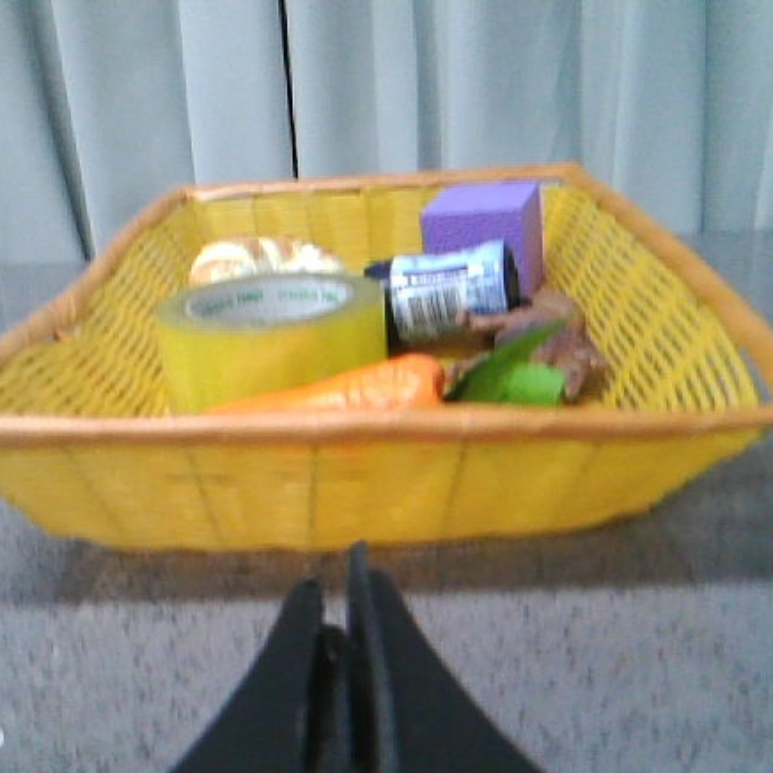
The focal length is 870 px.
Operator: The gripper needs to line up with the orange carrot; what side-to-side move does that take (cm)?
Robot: left 0.2 cm
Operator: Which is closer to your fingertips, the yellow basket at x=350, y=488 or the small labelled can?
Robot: the yellow basket
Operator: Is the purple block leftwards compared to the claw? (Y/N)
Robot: N
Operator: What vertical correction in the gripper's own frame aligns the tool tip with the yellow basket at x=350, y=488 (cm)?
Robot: down 5.2 cm
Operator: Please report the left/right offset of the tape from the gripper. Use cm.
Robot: left 2.9 cm
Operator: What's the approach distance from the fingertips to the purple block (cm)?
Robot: 40.6 cm
